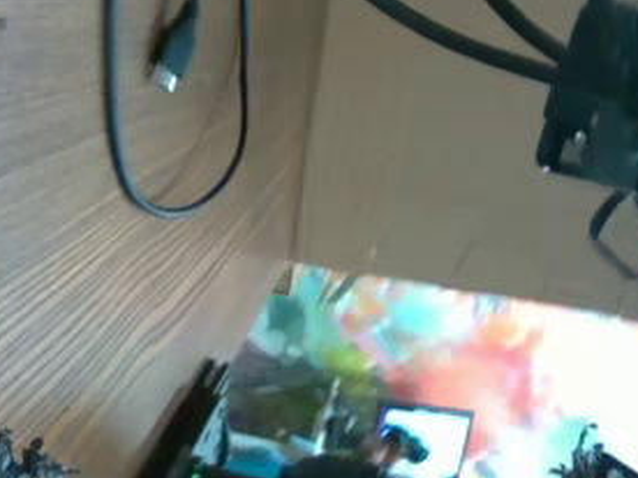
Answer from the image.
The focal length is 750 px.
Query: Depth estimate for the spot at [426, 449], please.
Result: Depth: 246.9 cm.
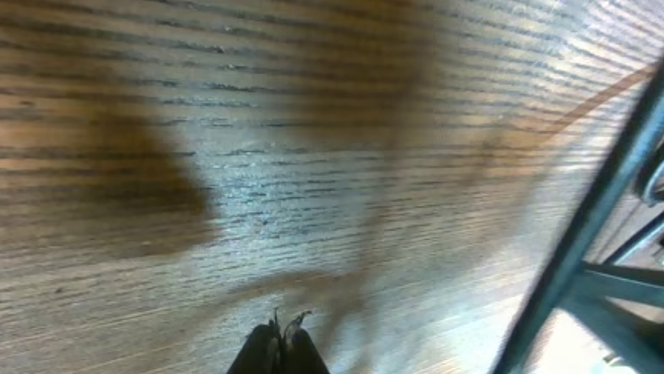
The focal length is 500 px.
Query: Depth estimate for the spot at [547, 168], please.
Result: Depth: 16.5 cm.
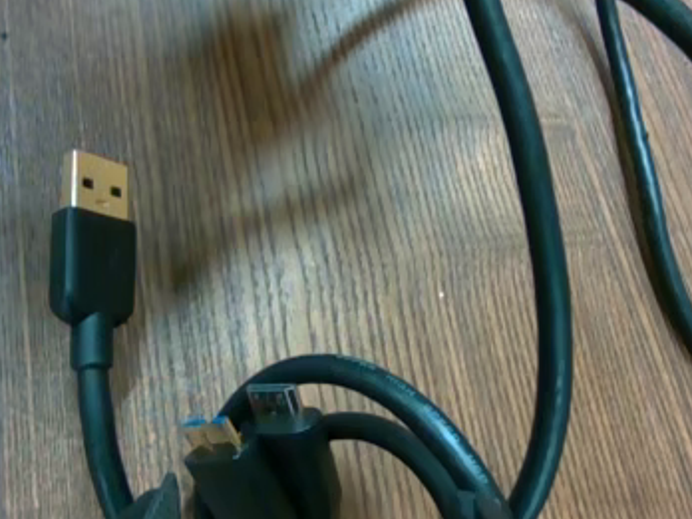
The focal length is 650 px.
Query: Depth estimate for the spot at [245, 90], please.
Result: Depth: 16.6 cm.
